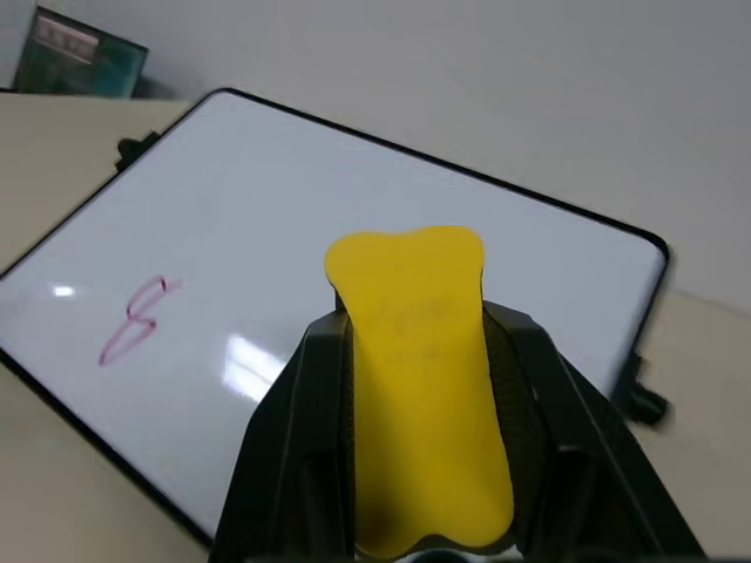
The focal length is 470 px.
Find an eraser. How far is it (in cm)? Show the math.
Pixel: (421, 377)
Opposite edges: (402, 232), (436, 534)
Size in pixels = sqrt((436 - 402)^2 + (534 - 232)^2) = 304 px
Actual size: about 6.2 cm
Distance from the camera = focal length * actual size / size in pixels = 470 * 6.2 / 304 = 9.6 cm
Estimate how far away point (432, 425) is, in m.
0.09
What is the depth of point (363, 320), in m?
0.10
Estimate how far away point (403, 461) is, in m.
0.08
